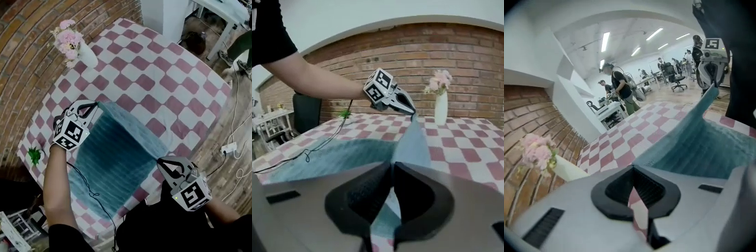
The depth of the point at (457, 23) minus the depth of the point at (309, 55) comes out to -585 mm.
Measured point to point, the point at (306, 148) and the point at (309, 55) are 1114 mm apart.
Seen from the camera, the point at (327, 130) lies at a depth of 666 mm.
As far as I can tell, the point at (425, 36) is 506 mm from the camera.
